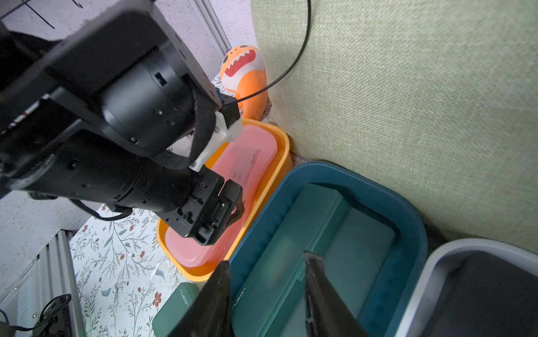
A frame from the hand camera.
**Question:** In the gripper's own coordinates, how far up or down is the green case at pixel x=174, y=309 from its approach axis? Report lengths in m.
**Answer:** down by 0.209 m

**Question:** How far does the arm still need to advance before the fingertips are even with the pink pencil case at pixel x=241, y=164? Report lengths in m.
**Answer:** roughly 0.218 m

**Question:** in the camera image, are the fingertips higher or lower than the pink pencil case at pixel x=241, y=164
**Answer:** lower

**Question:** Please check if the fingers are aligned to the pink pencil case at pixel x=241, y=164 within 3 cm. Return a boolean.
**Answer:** false

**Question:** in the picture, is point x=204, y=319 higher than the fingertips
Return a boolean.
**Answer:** false

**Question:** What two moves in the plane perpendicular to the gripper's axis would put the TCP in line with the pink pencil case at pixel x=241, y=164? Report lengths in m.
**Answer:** left by 0.043 m / down by 0.051 m

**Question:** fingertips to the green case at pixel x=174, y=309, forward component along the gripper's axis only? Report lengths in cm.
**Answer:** roughly 9.3 cm

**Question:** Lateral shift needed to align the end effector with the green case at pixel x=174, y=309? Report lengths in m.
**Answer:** left by 0.135 m

